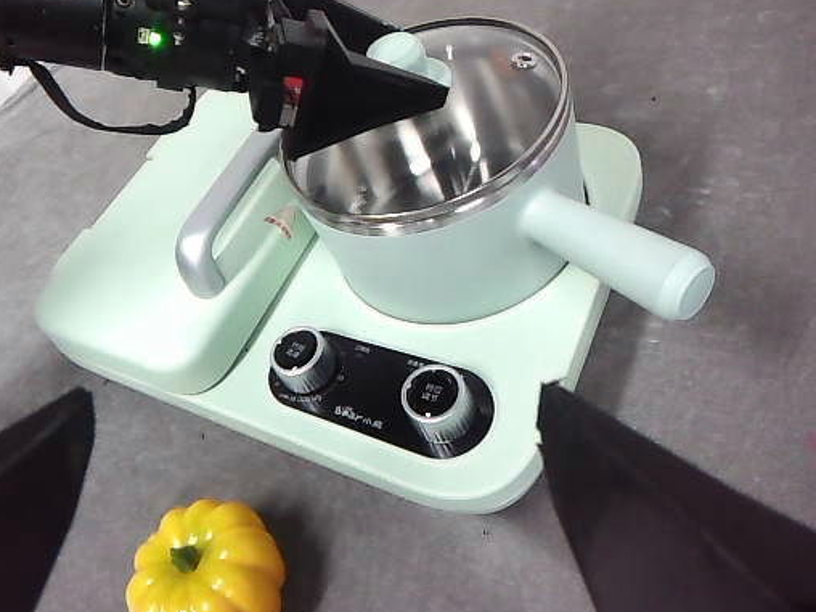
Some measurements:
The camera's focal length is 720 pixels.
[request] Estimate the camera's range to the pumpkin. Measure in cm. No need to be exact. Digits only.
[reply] 37
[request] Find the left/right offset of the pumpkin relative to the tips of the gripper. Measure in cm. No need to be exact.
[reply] left: 5
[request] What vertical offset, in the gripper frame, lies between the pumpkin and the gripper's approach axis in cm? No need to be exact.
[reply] down: 22
